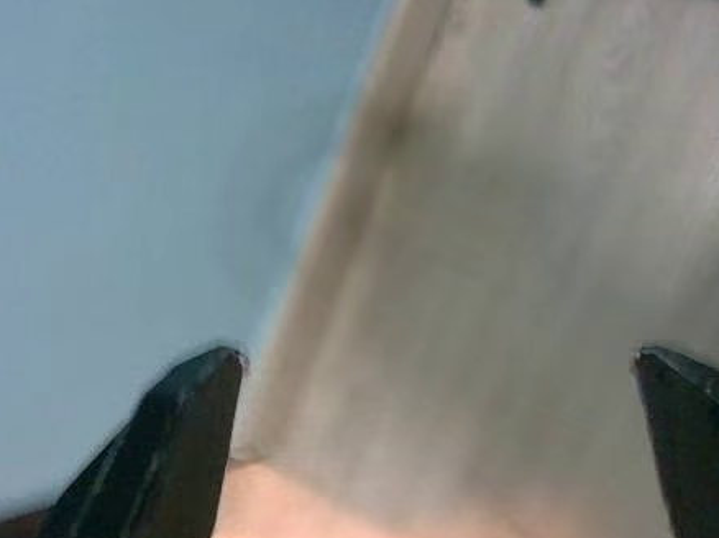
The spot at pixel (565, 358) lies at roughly 48.5 centimetres from the camera.
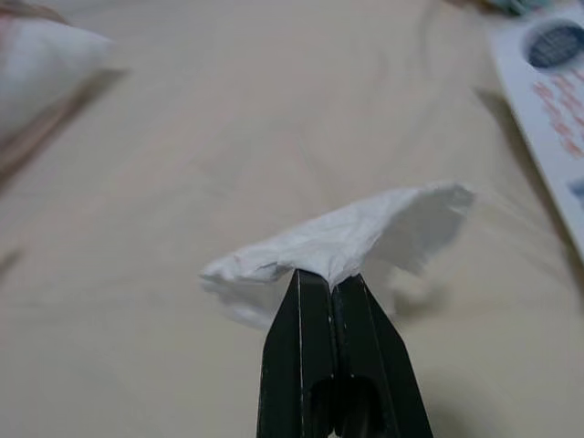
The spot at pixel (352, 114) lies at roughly 33.5 centimetres from the camera.
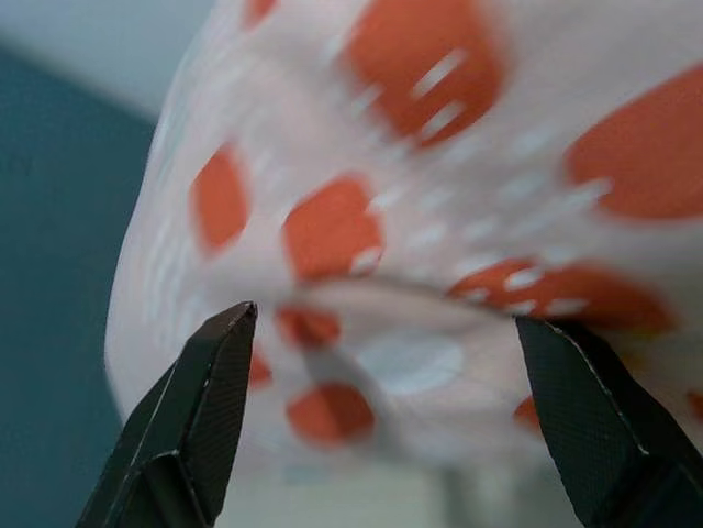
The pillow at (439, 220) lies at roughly 8.7 centimetres from the camera.
